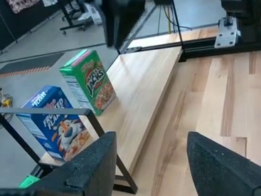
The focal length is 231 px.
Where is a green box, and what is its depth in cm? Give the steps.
Pixel: (88, 82)
Opposite edges: (74, 55), (105, 107)
Apparent size = √((105 - 74)² + (107 - 55)²) = 61 px
True size ≈ 12.7 cm
Distance = focal length · true size / apparent size = 231 · 12.7 / 61 = 48.1 cm
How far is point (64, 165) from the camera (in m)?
0.072
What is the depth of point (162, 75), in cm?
53.3
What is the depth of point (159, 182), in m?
0.372
